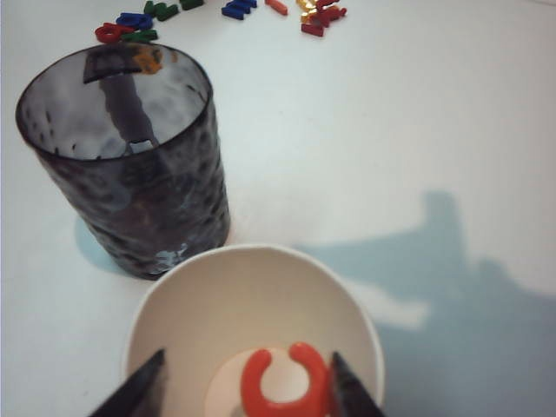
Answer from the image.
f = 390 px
In the wrist camera image, the vertical offset of the dark translucent cup at (116, 119) from the gripper's pointing line is 19 millimeters up.
